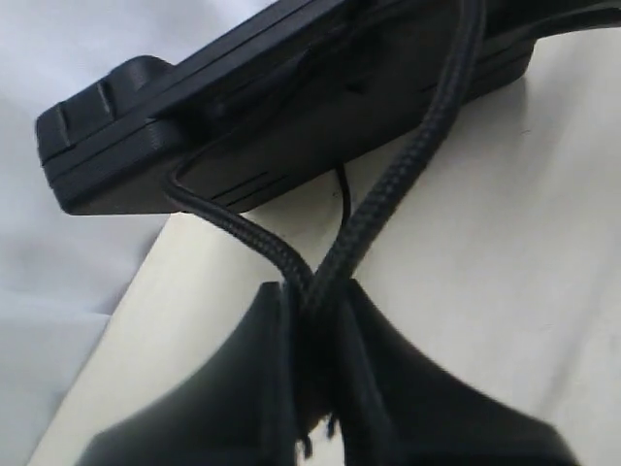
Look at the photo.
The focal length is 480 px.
Comparing how far the surface at x=178, y=74 and the surface at x=562, y=121 are from the camera, the nearer is the surface at x=178, y=74.
The distance between the lens and the black case near x=292, y=106 is 25.2 cm.
The surface at x=250, y=58 has a depth from the camera of 21.1 cm.
The surface at x=260, y=59 appears at a camera distance of 21.2 cm.
